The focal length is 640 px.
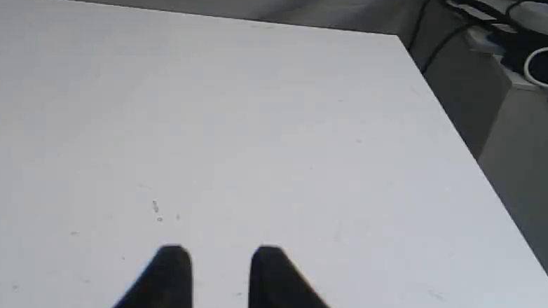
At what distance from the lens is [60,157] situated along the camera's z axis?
0.42 m

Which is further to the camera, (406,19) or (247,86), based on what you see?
(406,19)

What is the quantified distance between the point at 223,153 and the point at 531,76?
2.344 feet

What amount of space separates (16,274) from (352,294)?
0.613 feet

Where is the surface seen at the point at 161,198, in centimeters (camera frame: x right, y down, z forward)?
(-7.3, 2.9, 40.8)

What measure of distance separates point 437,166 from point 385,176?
0.05 meters

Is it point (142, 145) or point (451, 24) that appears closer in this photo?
point (142, 145)

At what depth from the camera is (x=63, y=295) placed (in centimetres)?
32.9

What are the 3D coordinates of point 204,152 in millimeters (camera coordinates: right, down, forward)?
(-50, -1, 458)

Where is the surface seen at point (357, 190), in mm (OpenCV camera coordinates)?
(59, 25, 456)

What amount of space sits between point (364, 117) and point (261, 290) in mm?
453

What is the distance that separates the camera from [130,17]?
0.63 meters

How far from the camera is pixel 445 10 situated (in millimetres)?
1248

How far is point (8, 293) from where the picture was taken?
323 millimetres

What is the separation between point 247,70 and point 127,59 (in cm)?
10.9

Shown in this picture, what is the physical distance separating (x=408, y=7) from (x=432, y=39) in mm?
118

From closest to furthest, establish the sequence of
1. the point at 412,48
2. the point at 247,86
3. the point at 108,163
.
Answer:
the point at 108,163
the point at 247,86
the point at 412,48

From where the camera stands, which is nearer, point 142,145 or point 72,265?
point 72,265

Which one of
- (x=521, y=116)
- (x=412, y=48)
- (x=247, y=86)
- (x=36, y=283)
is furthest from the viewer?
(x=412, y=48)

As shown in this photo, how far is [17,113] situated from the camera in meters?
0.46

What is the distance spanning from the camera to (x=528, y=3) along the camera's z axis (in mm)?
1195

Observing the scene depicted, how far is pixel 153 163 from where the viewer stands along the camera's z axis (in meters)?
0.44

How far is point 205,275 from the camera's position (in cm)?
36.1
